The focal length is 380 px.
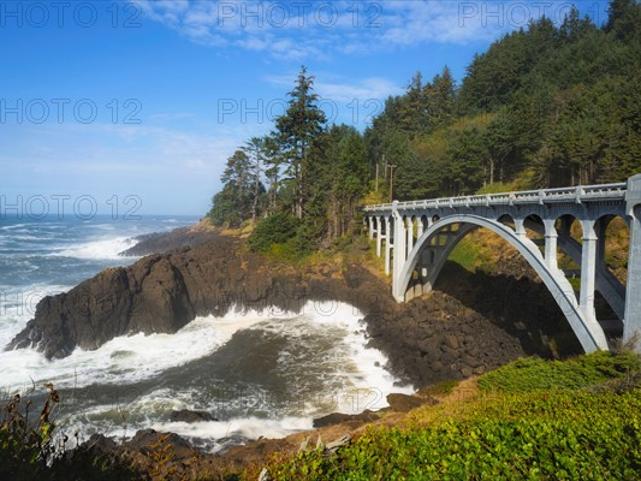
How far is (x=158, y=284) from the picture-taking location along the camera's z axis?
33158 mm

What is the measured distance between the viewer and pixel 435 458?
248 inches

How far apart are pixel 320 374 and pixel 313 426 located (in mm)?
5747

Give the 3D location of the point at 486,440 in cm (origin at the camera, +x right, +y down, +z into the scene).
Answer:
(307, 370, 686)

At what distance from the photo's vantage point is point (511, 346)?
22.9m

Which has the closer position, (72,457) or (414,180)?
(72,457)

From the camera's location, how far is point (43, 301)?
97.6 ft

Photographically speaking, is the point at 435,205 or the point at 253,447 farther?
the point at 435,205

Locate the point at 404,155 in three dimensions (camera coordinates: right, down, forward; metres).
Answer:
(11.59, -11.64, 51.44)

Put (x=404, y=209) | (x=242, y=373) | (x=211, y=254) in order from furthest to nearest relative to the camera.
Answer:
(x=211, y=254)
(x=404, y=209)
(x=242, y=373)

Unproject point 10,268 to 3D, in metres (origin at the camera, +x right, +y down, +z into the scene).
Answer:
(-41.39, 3.77, 52.26)

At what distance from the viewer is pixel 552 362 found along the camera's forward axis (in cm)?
1544

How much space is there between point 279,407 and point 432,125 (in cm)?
6363

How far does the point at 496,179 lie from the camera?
4882 centimetres

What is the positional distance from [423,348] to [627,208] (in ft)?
46.8

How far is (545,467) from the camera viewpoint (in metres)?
5.76

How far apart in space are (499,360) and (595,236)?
1002cm

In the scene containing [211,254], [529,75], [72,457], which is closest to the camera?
[72,457]

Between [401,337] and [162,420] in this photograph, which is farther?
[401,337]

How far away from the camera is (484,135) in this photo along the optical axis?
4553 centimetres

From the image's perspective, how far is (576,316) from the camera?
15442 millimetres

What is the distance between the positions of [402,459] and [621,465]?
3338mm

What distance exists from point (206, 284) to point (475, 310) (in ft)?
82.0
